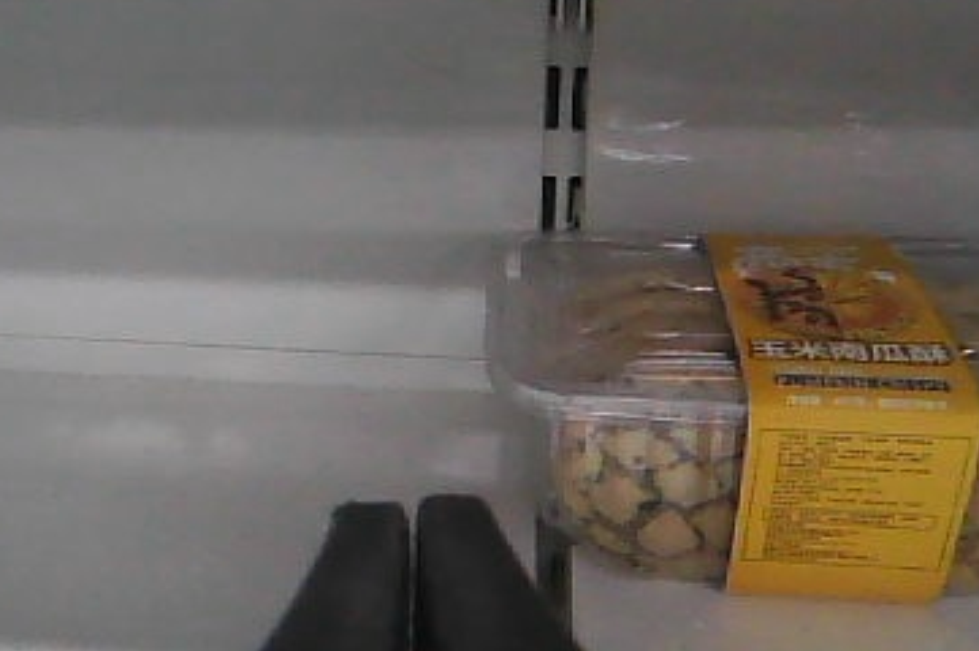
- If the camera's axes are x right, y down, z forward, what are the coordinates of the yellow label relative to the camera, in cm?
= (14.7, 4.3, 42.4)
